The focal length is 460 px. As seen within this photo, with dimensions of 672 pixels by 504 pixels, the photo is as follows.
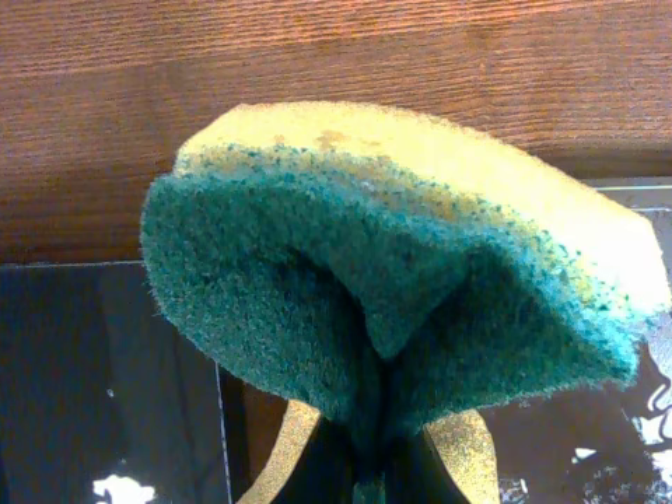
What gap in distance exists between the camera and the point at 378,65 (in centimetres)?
21.5

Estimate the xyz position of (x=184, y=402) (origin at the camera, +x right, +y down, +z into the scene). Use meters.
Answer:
(-0.082, 0.082, 0.254)

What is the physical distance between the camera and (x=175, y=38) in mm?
229

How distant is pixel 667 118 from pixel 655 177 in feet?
0.090

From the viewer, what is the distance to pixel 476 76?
208 millimetres

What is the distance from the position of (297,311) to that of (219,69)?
0.192m

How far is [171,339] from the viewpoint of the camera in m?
0.249

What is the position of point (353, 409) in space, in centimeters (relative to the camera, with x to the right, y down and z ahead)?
(0.3, 2.6, 7.4)

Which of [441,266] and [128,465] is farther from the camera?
[128,465]

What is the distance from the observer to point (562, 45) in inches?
7.87

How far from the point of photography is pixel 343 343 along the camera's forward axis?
0.243 ft

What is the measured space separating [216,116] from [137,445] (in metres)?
0.187

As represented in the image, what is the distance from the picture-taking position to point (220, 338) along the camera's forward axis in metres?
0.076

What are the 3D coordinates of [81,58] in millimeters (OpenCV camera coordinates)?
(-127, -97, 238)

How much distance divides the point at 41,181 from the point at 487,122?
23.1cm

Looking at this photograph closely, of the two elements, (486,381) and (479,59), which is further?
(479,59)

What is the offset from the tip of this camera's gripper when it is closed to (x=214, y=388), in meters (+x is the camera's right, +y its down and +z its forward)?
(-0.072, 0.039, 0.155)

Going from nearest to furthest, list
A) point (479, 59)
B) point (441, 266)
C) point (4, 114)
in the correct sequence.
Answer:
point (441, 266) < point (479, 59) < point (4, 114)

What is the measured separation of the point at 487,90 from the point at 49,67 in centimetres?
21.9

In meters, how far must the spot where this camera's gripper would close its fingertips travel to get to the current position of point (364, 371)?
0.023

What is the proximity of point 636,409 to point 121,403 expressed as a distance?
27.5 cm

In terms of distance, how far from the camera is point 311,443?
0.243ft

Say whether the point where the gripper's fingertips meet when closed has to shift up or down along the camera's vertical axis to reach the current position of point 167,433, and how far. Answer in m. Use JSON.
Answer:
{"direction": "down", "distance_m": 0.067}

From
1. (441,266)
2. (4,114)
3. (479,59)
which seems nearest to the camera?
(441,266)

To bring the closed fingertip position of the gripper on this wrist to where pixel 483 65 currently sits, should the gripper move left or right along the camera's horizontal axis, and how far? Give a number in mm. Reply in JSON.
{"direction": "right", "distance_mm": 62}

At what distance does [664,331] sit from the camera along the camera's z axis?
20.9 cm

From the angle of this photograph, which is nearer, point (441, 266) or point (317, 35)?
point (441, 266)
